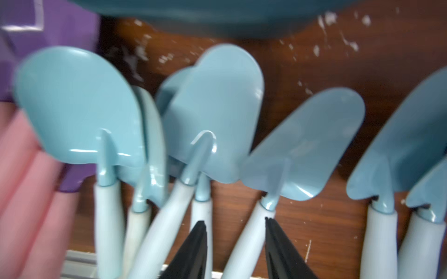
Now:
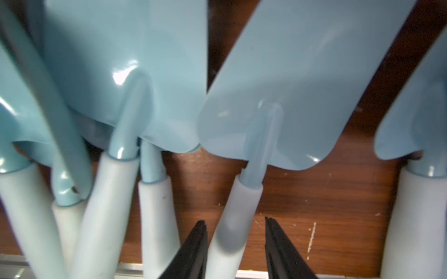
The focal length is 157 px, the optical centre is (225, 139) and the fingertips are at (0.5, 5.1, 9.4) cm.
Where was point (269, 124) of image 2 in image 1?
[282, 170]
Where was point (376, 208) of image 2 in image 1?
[354, 233]
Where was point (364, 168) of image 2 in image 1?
[345, 203]
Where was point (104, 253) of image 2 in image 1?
[163, 249]
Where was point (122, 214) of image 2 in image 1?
[179, 221]
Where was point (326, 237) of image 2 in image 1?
[318, 252]
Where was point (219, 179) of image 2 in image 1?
[245, 202]
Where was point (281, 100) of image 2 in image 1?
[289, 155]
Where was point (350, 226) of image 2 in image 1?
[336, 245]
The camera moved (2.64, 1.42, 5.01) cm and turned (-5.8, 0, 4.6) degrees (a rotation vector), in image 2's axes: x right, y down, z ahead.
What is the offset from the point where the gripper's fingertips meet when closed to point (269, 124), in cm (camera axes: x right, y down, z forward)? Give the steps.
In image 1: (282, 170)
Lens distortion: small, but non-square pixels can throw off triangulation
Depth by eye ≈ 7.9 cm
Right of the camera = (x − centre x) × depth ÷ focal length = (269 − 225) × 7.9 ÷ 157 = 2.2 cm
Down from the camera = (y − centre y) × depth ÷ focal length = (124 − 139) × 7.9 ÷ 157 = -0.8 cm
From the fingertips = (right, down, depth) − fingertips = (2.2, -0.8, 7.9) − (0.5, 5.1, 9.4) = (1.7, -5.9, -1.5) cm
Would closing now pinch that exact spot? no
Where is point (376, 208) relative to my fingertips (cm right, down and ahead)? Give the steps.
In image 1: (354, 233)
Lens distortion: small
With the camera's turn undone = (354, 233) rotated by (5.8, 0, -4.6) degrees = (354, 203)
Disparity in x = 354 − 376 = -22 px
Pixels from centre = 354 − 225 = 129 px
Depth = (focal length × move right − pixels from centre × move ahead) ÷ disparity = (157 × 2.64 − 129 × 5.01) ÷ (-22) = (414.48 − 646.29) ÷ (-22) = -231.81 ÷ (-22) = 10.5 cm
Right of the camera ≈ 10.2 cm
Down from the camera ≈ 4.4 cm
From the fingertips = (right, down, depth) − fingertips = (10.2, 4.4, 10.5) − (0.5, 5.1, 9.4) = (9.7, -0.7, 1.1) cm
Would closing now pinch that exact spot? no
